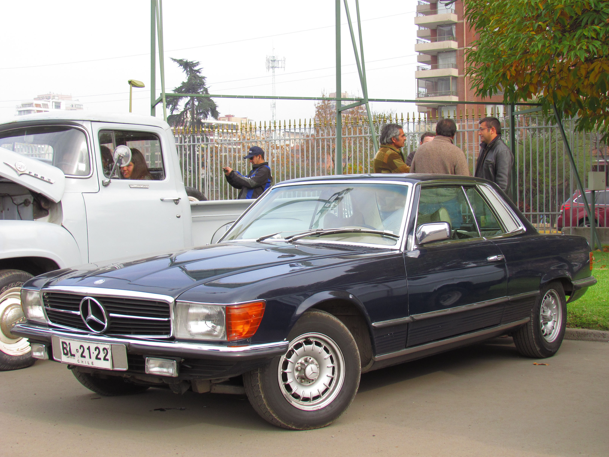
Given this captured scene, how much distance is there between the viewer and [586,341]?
20.5 feet

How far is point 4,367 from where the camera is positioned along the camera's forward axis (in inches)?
205

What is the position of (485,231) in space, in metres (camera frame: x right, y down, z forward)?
(1.46, 0.03, 5.05)

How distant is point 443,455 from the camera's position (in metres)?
3.30

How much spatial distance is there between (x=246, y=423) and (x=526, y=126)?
10469 millimetres

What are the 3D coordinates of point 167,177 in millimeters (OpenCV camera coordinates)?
(-1471, -547, 6727)

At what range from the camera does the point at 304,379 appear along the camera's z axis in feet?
11.9

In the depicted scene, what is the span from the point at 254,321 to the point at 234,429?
2.63 feet

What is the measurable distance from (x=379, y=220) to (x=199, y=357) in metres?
1.81

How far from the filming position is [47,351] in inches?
151

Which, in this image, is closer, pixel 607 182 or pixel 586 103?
pixel 586 103

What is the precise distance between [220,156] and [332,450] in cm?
1251

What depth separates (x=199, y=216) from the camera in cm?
718

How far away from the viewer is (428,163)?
22.7ft

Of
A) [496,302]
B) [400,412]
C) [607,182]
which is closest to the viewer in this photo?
[400,412]

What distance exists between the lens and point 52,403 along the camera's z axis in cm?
429

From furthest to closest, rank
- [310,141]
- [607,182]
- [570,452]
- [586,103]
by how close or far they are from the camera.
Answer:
[310,141] > [607,182] > [586,103] > [570,452]

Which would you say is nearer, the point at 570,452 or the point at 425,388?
the point at 570,452

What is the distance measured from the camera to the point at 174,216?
6629 millimetres

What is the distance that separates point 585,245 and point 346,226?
9.06 feet

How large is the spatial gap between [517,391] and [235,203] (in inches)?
159

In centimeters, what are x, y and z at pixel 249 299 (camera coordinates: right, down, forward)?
(-29, 37, 328)

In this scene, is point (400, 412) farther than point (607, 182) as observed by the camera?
No
